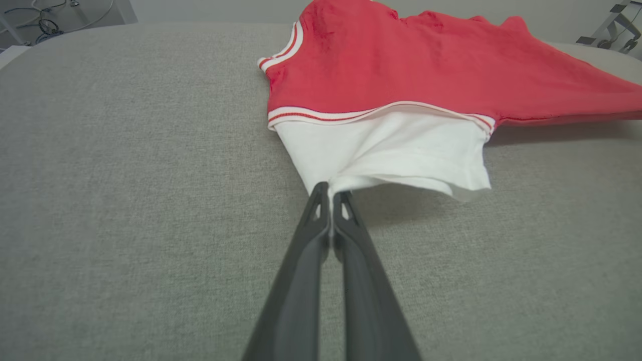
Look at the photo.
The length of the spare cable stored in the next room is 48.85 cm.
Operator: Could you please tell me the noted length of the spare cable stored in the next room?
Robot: The spare cable's noted length is 48.85 cm.
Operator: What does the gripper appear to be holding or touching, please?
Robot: White fabric
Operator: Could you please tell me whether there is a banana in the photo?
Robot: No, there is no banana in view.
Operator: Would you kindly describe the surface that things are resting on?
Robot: Things are resting on a flat, plain grey surface.
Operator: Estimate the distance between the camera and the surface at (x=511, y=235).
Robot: around 166 millimetres
